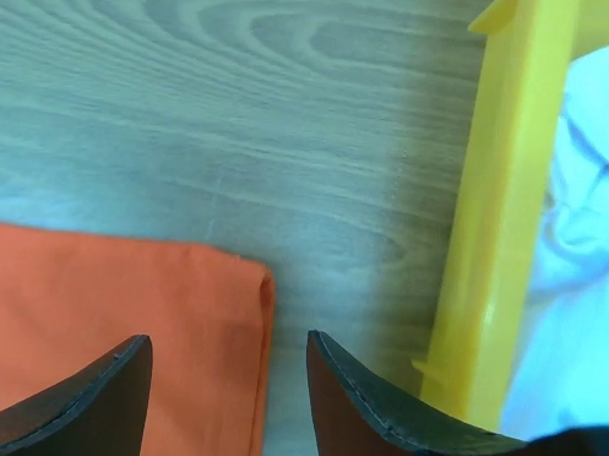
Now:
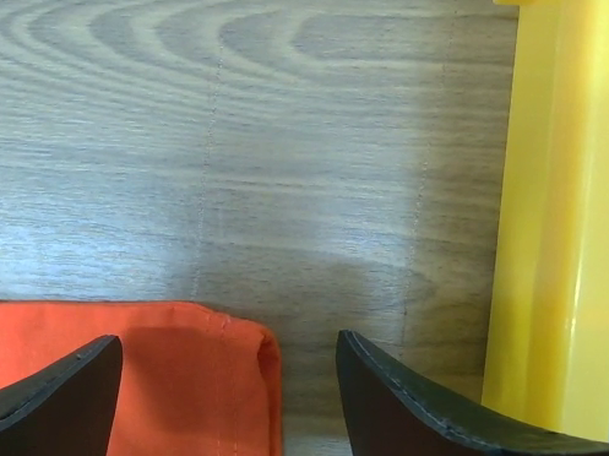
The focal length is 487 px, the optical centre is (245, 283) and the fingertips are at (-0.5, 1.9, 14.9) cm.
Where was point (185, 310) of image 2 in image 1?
[200, 251]
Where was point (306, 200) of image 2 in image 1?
[308, 170]
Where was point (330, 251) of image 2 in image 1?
[323, 214]
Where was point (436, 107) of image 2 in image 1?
[417, 107]
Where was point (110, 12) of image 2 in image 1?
out of view
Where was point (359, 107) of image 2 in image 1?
[357, 100]
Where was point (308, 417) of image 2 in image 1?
[291, 350]
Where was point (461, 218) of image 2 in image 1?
[428, 198]
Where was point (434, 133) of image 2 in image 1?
[413, 127]
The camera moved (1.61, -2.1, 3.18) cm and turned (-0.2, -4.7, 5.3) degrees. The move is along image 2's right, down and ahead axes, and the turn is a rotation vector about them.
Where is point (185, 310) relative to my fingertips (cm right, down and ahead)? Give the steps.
Match in image 1: (200, 251)
Lens distortion: small
Without the rotation = (200, 251) rotated by (0.2, 4.7, -5.3) degrees = (237, 252)
Shift in y = 252 - 310 = -58 px
Pixels from centre = 252 - 283 = -31 px
Depth = (focal length * move down - pixels from centre * move ahead) / shift = (487 * (-2.1) - (-31) * 3.18) / (-58) = (-1022.7 - (-98.58)) / (-58) = -924.12 / (-58) = 15.9 cm
Right of the camera = (x - centre x) * depth / focal length = (185 - 245) * 15.9 / 487 = -2.0 cm
Down from the camera = (y - centre y) * depth / focal length = (310 - 283) * 15.9 / 487 = 0.9 cm
From the fingertips = (right, down, depth) - fingertips = (-2.0, 0.9, 15.9) - (-0.5, 1.9, 14.9) = (-1.5, -1.0, 1.0) cm
Between the fingers? maybe
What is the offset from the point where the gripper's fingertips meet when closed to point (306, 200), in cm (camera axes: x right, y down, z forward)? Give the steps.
Match in image 1: (308, 170)
Lens distortion: small
Without the rotation = (308, 170) rotated by (0.2, 4.7, -5.3) degrees = (338, 159)
Shift in y = 159 - 200 = -41 px
Pixels from centre = 159 - 283 = -124 px
Depth = (focal length * move down - pixels from centre * move ahead) / shift = (487 * (-2.1) - (-124) * 3.18) / (-41) = (-1022.7 - (-394.32)) / (-41) = -628.38 / (-41) = 15.3 cm
Right of the camera = (x - centre x) * depth / focal length = (306 - 245) * 15.3 / 487 = 1.9 cm
Down from the camera = (y - centre y) * depth / focal length = (200 - 283) * 15.3 / 487 = -2.6 cm
From the fingertips = (right, down, depth) - fingertips = (1.9, -2.6, 15.3) - (-0.5, 1.9, 14.9) = (2.4, -4.5, 0.4) cm
Between the fingers? no
